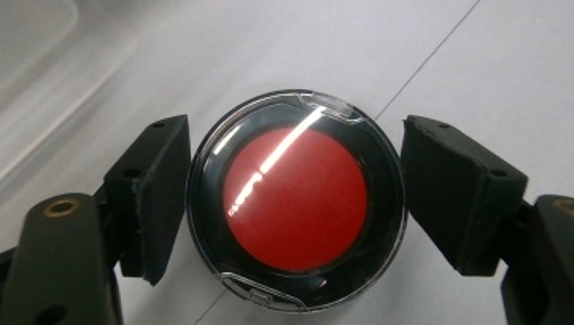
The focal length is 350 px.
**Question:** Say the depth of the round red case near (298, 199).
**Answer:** 0.089 m.

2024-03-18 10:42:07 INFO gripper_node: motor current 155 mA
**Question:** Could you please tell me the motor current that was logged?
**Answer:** 155 mA

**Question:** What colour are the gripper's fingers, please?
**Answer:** Black

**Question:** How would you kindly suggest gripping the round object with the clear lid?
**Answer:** Gently, by its opposite sides

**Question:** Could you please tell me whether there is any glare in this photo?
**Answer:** Yes, a bright streak of light reflects off the clear lid of the round object.

